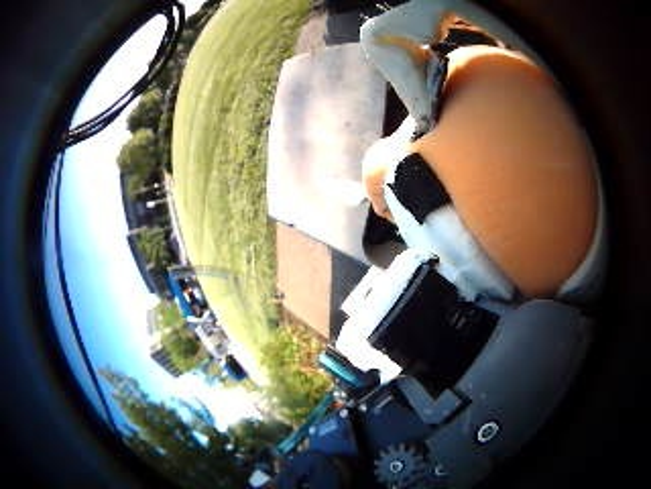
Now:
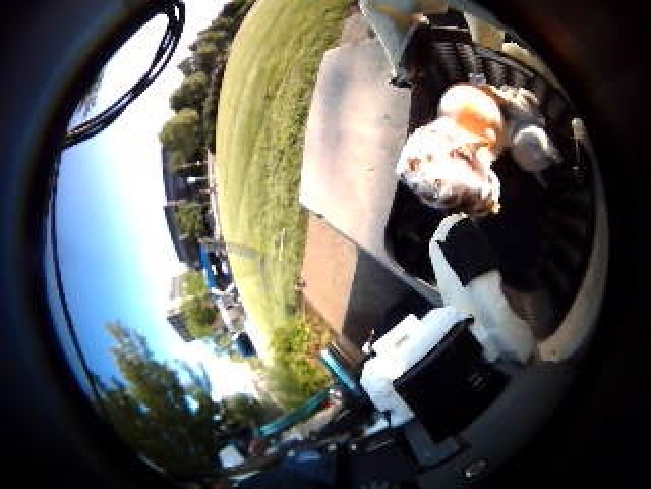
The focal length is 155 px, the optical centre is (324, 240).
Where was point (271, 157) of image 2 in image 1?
[231, 172]
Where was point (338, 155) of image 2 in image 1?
[304, 164]
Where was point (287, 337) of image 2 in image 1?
[276, 351]
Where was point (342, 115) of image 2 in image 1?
[305, 124]
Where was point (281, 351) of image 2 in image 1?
[274, 367]
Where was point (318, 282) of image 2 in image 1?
[296, 291]
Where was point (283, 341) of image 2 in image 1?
[273, 356]
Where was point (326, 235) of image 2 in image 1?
[297, 243]
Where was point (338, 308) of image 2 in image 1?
[322, 313]
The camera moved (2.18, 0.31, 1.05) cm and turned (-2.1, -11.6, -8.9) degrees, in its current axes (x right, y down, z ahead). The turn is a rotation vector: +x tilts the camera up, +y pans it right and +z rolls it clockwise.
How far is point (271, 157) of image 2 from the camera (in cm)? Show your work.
In image 1: (231, 172)
Lens distortion: too large to triangulate
Estimated depth ≈ 188.2 cm
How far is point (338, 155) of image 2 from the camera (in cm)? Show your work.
In image 1: (304, 164)
Lens distortion: too large to triangulate
Estimated depth ≈ 40.8 cm
